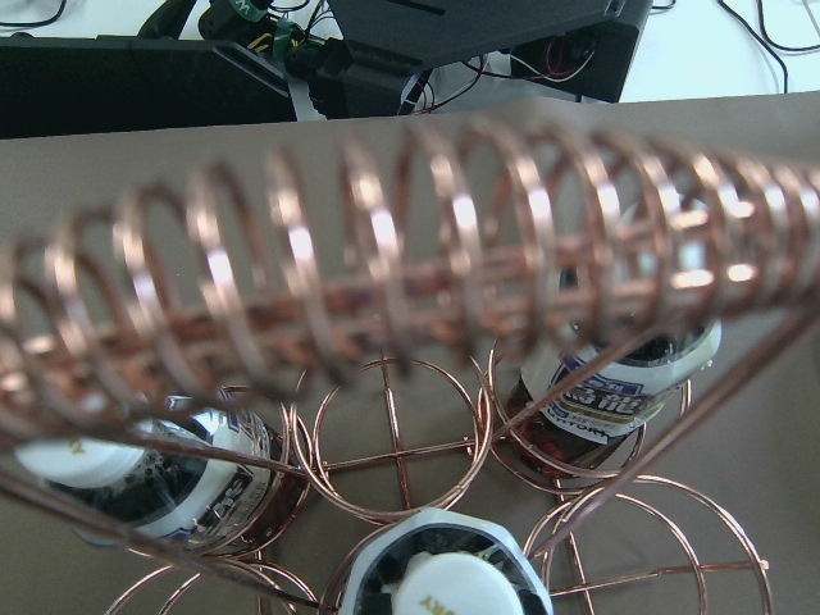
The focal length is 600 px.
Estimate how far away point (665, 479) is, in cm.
35.0
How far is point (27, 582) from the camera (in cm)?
33.1
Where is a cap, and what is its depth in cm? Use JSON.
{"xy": [454, 583], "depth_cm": 14.8}
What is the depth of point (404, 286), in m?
0.061
